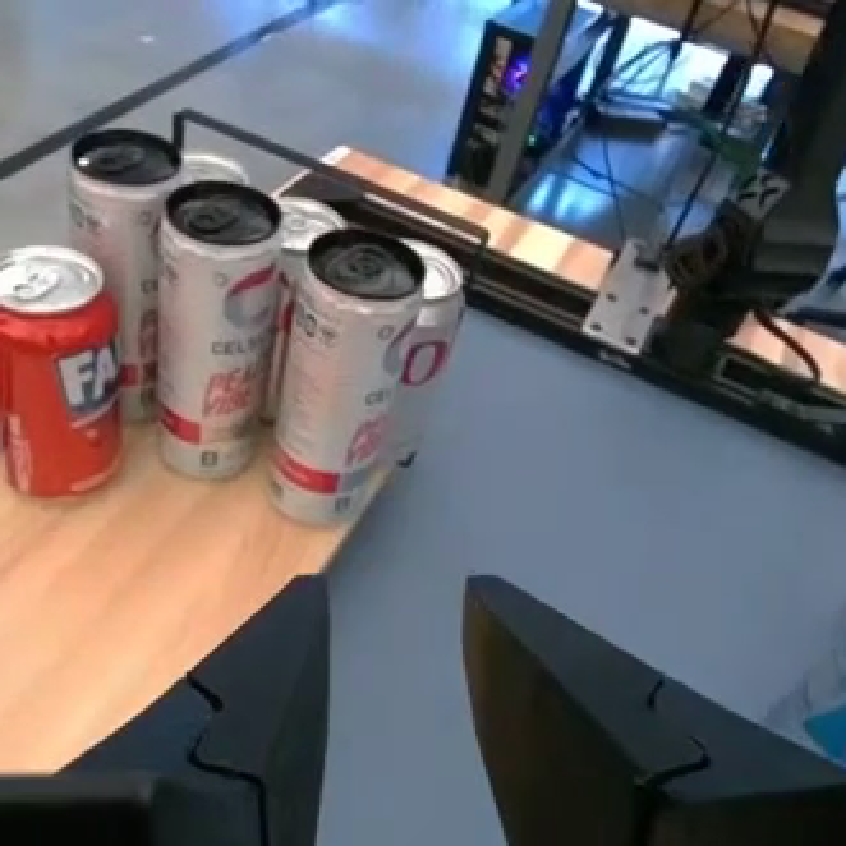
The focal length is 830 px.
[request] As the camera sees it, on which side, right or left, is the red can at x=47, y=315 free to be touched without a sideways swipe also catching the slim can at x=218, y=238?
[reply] Left.
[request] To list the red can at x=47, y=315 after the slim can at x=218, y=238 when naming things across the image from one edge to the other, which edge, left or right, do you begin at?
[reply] Right.
